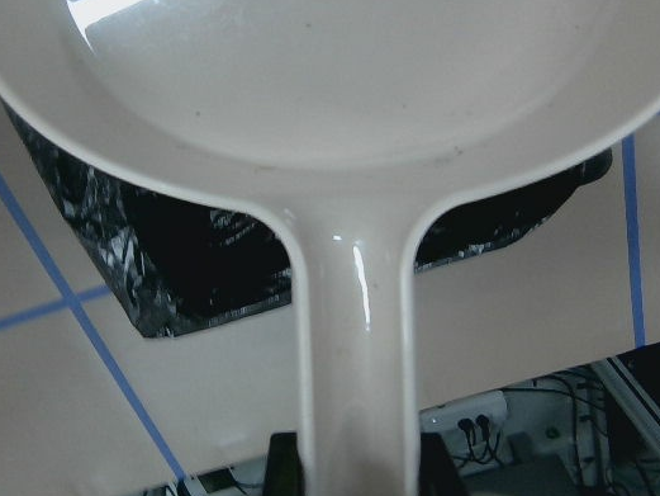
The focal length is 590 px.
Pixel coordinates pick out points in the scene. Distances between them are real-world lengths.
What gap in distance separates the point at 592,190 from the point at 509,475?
1262 millimetres

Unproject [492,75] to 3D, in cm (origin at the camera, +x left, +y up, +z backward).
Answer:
(-5.5, 5.8, -20.1)

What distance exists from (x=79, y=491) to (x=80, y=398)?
0.124 m

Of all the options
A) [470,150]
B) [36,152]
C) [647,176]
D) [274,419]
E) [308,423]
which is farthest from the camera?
[274,419]

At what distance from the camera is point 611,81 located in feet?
0.600

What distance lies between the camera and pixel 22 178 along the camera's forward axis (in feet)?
1.448

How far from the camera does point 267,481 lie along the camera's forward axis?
0.131 meters

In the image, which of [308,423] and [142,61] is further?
[142,61]

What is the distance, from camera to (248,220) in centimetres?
33.9

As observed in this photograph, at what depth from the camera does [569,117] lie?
0.181 meters

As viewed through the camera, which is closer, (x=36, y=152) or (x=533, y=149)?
(x=533, y=149)

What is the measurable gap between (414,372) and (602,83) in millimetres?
111

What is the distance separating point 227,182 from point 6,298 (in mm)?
407

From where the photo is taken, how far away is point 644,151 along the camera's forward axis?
480mm

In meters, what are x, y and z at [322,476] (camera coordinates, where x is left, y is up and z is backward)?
(0.002, -0.055, -0.140)

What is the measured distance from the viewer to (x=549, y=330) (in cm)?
55.3

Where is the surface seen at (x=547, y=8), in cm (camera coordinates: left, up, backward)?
(-7.2, 7.9, -19.7)

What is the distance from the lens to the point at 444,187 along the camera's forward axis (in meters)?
0.158

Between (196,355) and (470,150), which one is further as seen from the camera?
(196,355)

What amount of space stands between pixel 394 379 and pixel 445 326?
1.339 ft

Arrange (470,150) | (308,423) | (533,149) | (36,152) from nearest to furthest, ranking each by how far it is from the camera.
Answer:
(308,423) → (533,149) → (470,150) → (36,152)

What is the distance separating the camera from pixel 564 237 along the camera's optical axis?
1.674ft

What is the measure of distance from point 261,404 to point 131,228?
283mm
